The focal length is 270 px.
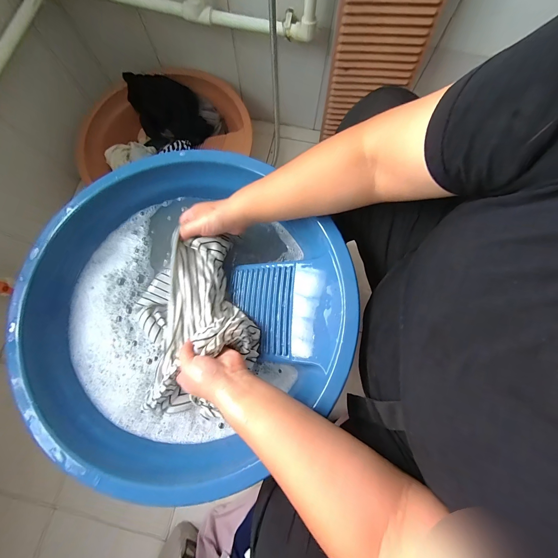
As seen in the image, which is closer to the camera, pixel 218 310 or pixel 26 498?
pixel 218 310

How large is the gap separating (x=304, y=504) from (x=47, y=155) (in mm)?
1089

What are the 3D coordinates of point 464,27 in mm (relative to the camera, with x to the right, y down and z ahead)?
(400, -543, 583)

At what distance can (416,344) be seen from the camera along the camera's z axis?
0.760 ft

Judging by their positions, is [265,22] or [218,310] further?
[265,22]

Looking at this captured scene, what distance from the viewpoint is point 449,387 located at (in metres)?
0.20

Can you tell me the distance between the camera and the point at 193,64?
808 millimetres

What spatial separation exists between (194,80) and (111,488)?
0.99 meters

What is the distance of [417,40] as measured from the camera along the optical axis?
0.56m

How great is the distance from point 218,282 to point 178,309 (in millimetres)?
73

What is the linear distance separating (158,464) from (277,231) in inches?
15.29

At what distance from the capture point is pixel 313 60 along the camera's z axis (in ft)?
2.40

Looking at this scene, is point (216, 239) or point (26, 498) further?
point (26, 498)

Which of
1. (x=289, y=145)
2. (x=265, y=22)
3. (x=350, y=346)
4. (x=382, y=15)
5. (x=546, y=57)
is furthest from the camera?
(x=289, y=145)

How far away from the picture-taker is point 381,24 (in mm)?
542

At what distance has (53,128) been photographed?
812 millimetres

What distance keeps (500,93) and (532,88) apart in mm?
21

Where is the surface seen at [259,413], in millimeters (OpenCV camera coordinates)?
(-21, 147, 295)

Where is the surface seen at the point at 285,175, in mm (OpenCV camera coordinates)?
(8, -135, 354)

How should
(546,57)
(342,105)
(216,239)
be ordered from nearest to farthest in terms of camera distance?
(546,57), (216,239), (342,105)

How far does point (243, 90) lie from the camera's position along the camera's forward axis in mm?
851

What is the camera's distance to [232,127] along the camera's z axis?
860mm

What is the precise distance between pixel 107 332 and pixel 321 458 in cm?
37.7
